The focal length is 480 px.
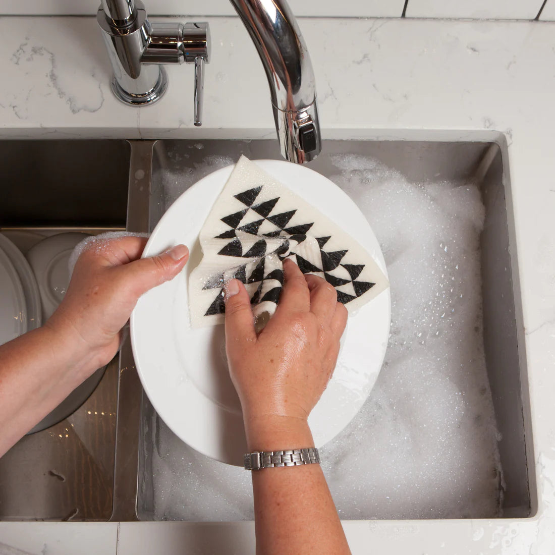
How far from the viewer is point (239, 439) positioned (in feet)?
1.74

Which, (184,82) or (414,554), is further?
(184,82)

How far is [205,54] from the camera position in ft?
1.80

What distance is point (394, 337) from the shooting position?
2.36 feet

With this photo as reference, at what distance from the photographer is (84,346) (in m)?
0.54

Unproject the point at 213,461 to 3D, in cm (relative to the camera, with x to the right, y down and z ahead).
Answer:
(-9, 25, 67)

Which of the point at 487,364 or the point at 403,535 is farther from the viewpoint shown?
the point at 487,364

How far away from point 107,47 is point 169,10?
0.55 ft

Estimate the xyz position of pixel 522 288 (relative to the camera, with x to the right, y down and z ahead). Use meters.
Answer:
(0.31, 0.01, 0.62)

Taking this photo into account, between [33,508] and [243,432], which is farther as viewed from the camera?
[33,508]

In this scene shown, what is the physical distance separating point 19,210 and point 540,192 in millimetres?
810

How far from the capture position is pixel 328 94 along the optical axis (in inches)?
26.6

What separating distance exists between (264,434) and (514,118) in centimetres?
55

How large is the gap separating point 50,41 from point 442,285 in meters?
0.67

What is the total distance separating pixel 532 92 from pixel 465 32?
129 mm

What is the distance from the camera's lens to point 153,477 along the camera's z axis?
0.66 m

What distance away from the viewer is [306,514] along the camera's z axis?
16.3 inches

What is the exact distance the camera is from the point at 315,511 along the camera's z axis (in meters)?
0.42

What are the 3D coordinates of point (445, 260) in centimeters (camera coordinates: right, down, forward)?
(26, -3, 74)

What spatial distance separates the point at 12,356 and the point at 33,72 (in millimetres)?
409

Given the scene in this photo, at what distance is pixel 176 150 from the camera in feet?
2.36
